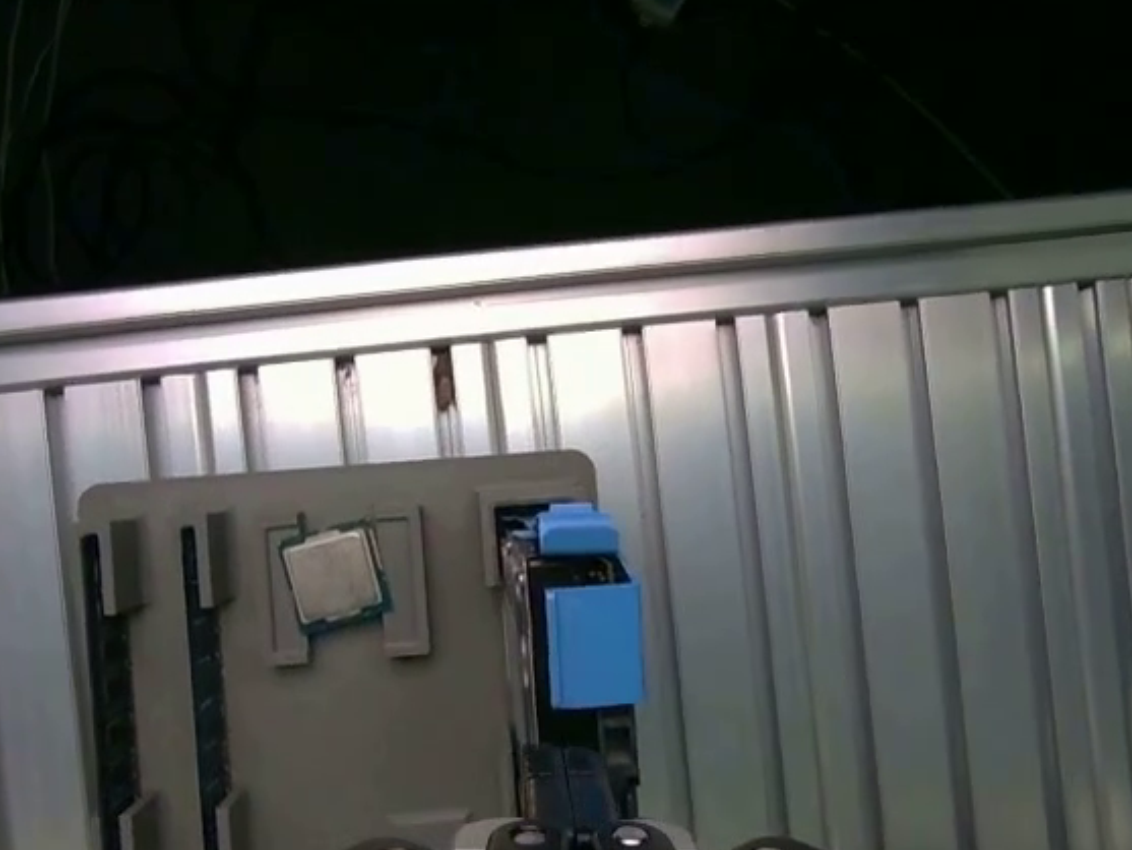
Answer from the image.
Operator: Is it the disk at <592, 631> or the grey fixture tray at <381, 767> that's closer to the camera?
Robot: the disk
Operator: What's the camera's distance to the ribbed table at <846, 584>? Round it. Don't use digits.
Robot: thirty-four centimetres
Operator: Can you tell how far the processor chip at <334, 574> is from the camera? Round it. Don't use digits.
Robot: thirty-one centimetres
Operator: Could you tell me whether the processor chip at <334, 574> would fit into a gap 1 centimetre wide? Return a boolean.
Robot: false
